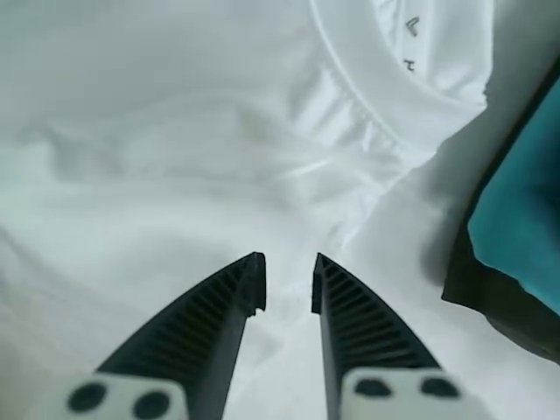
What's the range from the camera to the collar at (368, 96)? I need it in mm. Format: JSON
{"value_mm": 166}
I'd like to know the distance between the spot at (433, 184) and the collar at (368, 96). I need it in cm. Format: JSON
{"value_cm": 5}
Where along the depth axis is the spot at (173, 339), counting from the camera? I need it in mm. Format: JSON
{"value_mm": 92}
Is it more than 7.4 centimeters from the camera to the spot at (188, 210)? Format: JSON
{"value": true}
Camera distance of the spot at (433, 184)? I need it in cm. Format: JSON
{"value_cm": 17}
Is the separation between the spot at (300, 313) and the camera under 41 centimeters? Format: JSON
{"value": true}
